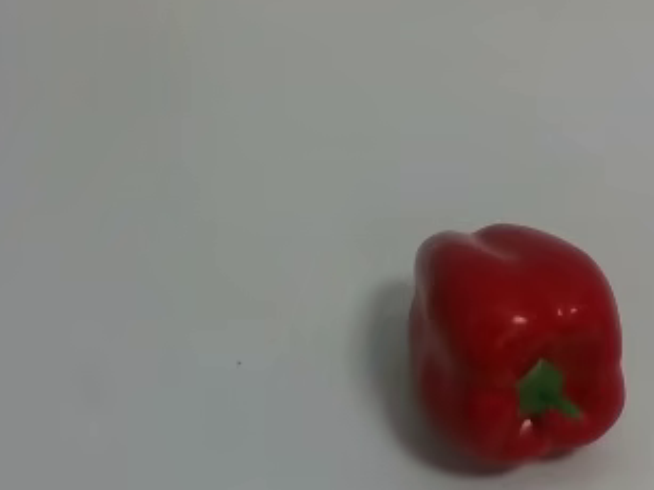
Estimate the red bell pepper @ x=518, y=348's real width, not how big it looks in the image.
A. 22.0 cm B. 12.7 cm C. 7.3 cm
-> C
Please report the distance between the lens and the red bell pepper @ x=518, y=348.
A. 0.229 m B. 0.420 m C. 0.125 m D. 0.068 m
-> B
